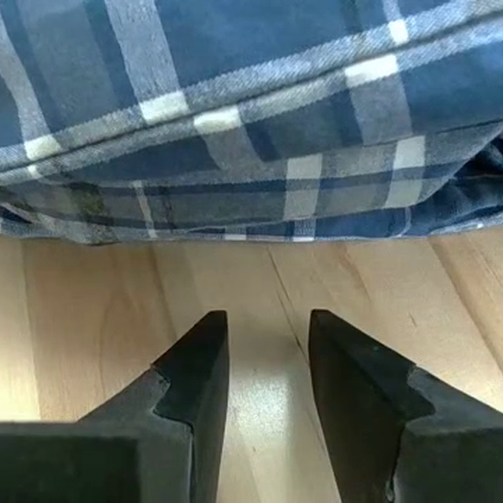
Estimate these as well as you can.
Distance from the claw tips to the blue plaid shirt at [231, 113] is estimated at 6.0 centimeters.
